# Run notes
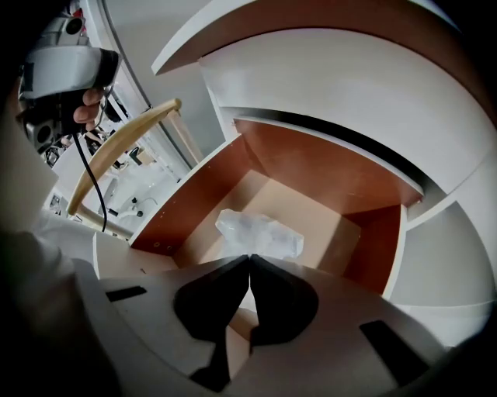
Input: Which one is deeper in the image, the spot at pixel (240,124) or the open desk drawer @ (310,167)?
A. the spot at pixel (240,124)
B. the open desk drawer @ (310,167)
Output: A
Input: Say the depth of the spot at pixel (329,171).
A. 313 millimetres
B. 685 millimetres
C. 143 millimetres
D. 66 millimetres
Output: C
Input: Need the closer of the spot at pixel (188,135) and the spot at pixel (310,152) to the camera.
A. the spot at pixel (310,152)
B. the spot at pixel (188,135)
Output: A
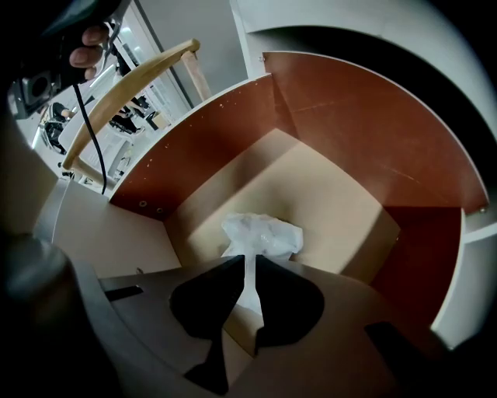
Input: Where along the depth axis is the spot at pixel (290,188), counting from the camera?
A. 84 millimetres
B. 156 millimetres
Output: B
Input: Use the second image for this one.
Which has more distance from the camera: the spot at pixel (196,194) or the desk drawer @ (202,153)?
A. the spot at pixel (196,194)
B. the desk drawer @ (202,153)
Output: A
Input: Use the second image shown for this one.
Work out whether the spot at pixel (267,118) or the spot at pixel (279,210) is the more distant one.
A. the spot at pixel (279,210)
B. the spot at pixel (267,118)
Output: B
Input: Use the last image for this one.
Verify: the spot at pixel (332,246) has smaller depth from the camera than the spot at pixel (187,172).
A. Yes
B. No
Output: A
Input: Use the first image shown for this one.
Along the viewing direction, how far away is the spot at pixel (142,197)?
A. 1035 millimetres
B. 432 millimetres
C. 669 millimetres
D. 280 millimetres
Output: A
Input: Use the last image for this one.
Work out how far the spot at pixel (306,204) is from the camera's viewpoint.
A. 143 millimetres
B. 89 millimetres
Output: A
